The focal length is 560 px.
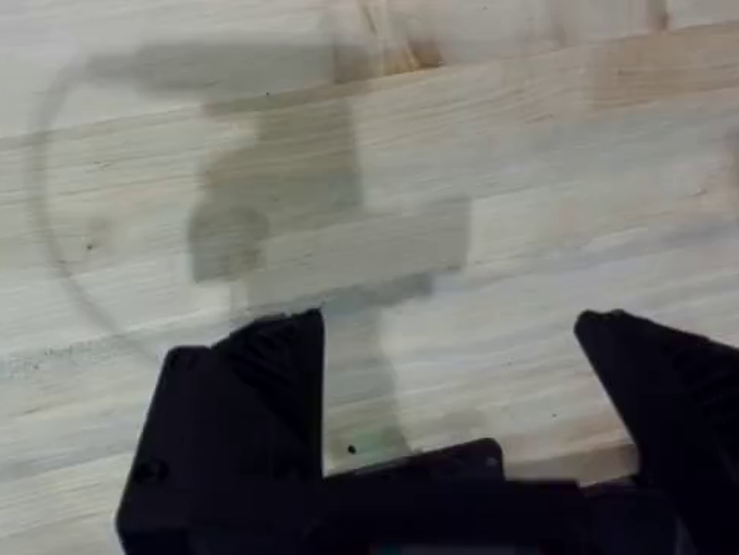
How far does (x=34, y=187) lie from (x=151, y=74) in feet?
0.336

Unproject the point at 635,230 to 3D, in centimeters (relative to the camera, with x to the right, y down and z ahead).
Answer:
(20.1, -3.6, 44.7)

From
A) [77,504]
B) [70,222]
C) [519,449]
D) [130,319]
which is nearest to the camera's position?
[70,222]

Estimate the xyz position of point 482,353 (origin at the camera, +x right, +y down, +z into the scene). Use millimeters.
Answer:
(87, 59, 444)

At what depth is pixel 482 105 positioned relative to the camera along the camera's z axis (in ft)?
1.289

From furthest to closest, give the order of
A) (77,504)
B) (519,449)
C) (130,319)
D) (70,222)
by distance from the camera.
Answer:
(519,449) → (77,504) → (130,319) → (70,222)

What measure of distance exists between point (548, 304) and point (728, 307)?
0.161 metres

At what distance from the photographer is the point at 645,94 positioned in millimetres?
419

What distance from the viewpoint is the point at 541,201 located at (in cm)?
42.2

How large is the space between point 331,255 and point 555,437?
9.84 inches

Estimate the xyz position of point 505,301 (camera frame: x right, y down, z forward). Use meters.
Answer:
(0.103, 0.018, 0.437)

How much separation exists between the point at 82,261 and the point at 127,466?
157mm

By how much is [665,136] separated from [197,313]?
36.3cm

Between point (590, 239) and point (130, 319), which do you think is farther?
point (590, 239)

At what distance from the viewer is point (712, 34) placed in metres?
0.419

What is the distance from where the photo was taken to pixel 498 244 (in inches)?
16.65

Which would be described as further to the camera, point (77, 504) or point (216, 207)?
point (77, 504)

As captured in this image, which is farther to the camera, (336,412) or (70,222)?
(336,412)

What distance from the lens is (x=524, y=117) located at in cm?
40.2

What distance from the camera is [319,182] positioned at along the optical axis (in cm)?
38.0

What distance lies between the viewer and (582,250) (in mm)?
441

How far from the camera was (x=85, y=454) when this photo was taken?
0.391 m

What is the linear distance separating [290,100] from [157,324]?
0.578 feet
